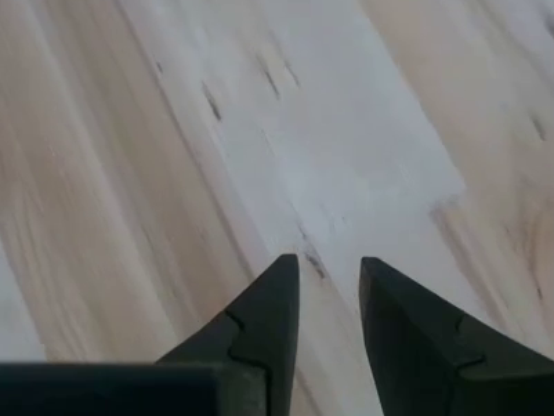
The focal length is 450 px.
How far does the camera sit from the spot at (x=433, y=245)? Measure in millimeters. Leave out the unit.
183
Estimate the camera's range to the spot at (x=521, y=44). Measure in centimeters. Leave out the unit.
20
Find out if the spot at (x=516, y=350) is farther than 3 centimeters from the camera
yes
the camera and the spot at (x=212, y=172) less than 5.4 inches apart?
no
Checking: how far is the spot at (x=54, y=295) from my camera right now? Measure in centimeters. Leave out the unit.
17
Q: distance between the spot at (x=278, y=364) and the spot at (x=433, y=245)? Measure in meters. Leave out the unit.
0.13
